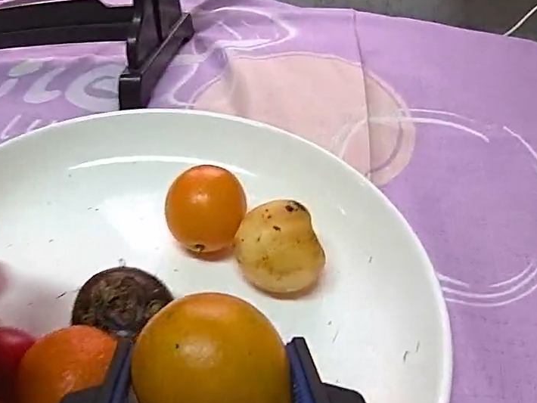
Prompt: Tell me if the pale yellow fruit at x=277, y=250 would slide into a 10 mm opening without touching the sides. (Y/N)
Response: N

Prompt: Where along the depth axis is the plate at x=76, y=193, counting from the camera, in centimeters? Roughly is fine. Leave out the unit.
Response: 25

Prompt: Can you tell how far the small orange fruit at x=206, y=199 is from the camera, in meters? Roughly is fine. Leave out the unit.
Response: 0.20

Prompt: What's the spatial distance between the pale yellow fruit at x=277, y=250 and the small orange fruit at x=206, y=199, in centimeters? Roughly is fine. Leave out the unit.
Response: 4

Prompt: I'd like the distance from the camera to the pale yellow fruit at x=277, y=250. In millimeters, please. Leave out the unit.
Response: 182

